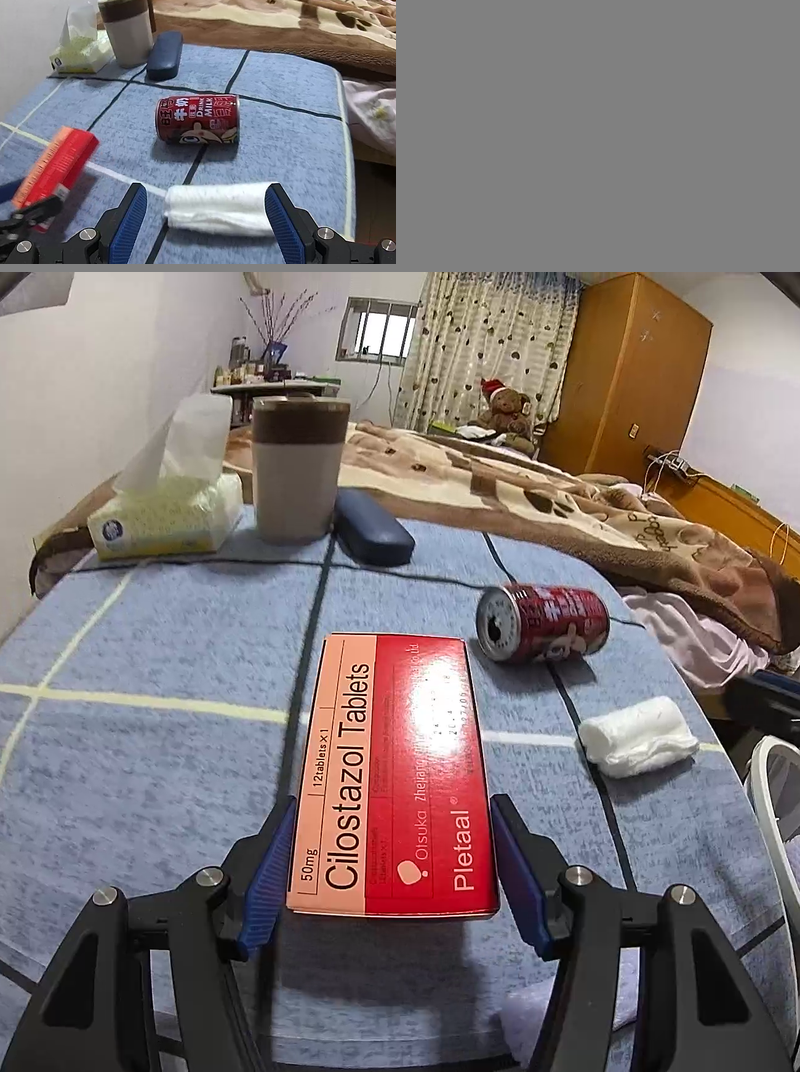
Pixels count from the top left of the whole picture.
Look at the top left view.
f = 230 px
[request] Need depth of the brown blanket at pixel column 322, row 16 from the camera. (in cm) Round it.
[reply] Around 66 cm.
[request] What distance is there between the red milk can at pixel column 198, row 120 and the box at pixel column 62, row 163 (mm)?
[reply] Looks like 141 mm.
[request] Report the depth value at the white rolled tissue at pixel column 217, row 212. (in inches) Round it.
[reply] The depth is 7 in.
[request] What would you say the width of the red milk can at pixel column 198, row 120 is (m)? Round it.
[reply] Looks like 0.05 m.
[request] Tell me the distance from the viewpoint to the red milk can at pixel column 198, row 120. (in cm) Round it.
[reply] Looks like 23 cm.
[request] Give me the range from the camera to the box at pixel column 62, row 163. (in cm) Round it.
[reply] The depth is 19 cm.
